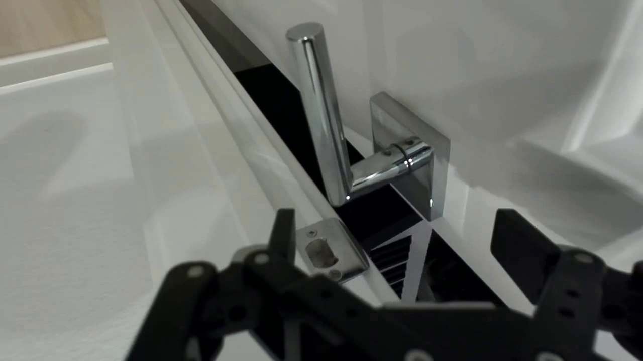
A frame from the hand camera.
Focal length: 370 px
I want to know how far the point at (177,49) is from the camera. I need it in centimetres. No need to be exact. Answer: Roughly 54 centimetres from the viewpoint.
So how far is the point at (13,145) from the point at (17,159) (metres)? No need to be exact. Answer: Around 0.05 metres.
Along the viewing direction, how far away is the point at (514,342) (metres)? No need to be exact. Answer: It's 0.08 metres away.
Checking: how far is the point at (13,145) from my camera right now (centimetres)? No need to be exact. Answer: It's roughly 64 centimetres from the lens.
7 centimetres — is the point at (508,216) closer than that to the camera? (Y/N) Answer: N.
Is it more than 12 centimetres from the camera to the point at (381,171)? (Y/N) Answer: Y.
